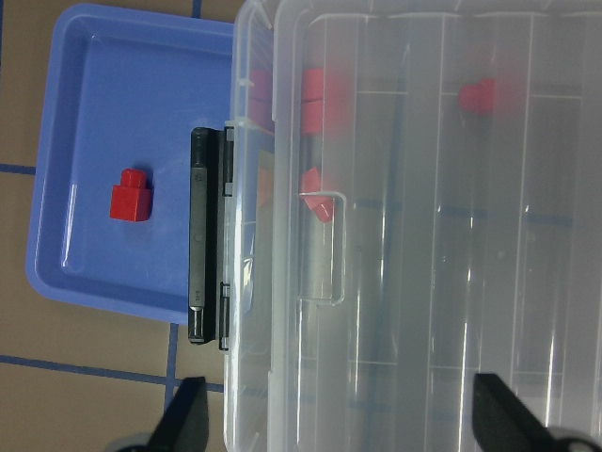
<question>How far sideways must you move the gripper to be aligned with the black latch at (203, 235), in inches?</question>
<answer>3.7 in to the left.</answer>
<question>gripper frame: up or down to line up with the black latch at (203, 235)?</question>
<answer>Up.</answer>
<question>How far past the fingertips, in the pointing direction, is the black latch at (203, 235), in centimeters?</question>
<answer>19.4 cm.</answer>
